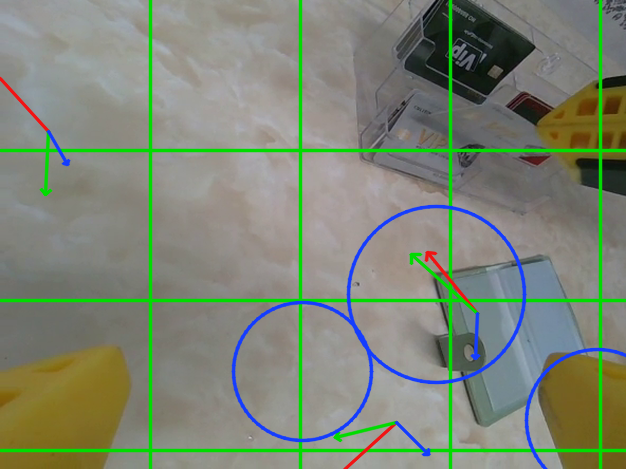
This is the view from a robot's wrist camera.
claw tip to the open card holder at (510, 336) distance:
265 mm
